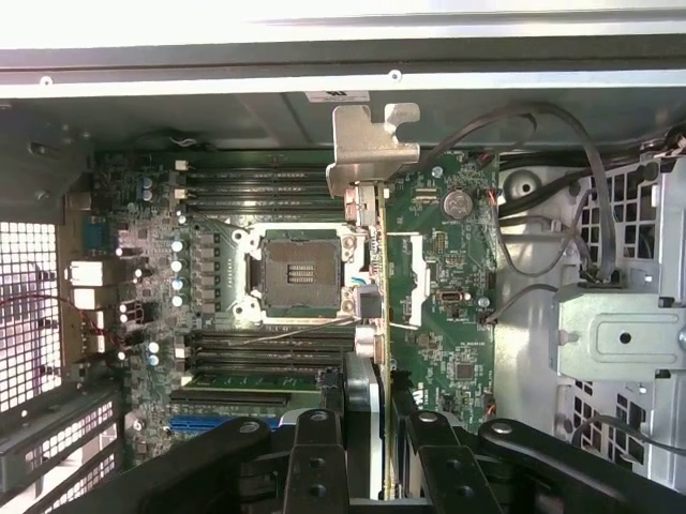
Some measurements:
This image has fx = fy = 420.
Query: Is the CPU socket's width under 100 mm?
a. No b. Yes
Result: b
Query: In this picture, how far from the camera is the CPU socket?
a. 560 mm b. 175 mm c. 313 mm d. 98 mm
Result: c
Query: The green motherboard — depth?
a. 676 mm b. 308 mm
Result: b
